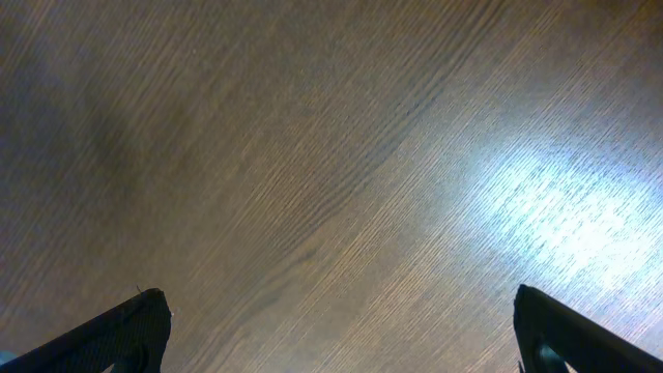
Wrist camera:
Calculate the distance from the surface at (426,20) to the surface at (510,41). In m, please. Round it. Format: JSON
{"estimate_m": 0.07}
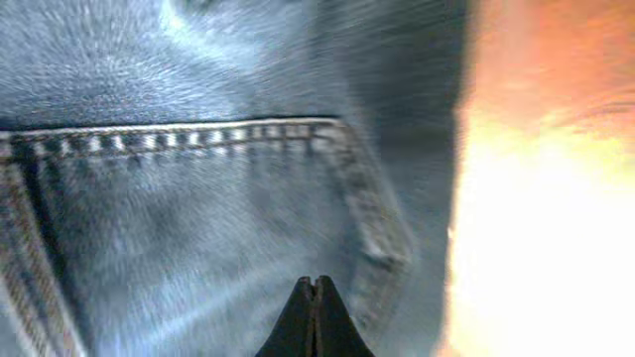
Calculate the distance from the surface at (312,341) to the surface at (574,49). In m, please. Round it. Format: JSON
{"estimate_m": 0.31}
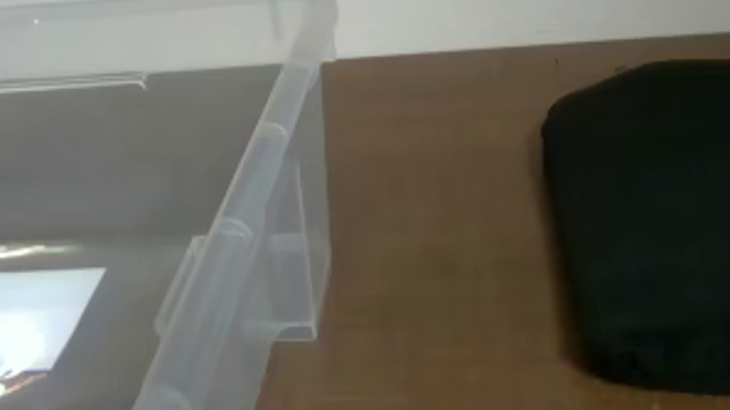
Calculate the distance from the surface at (529,234) to the surface at (723,207). In m, please. Round it. Format: JSON
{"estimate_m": 0.09}
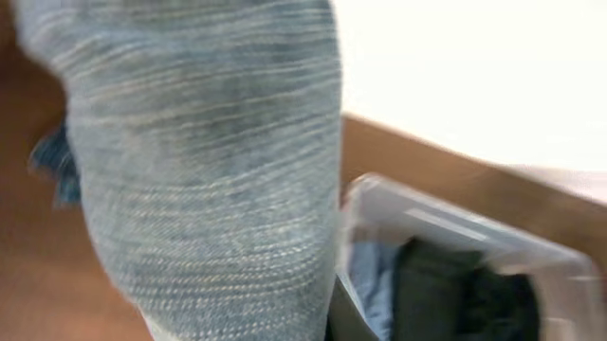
Calculate the distance from the surface at (24,174) to the surface at (588,279). In m, please. Round it. Format: JSON
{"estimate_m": 0.86}
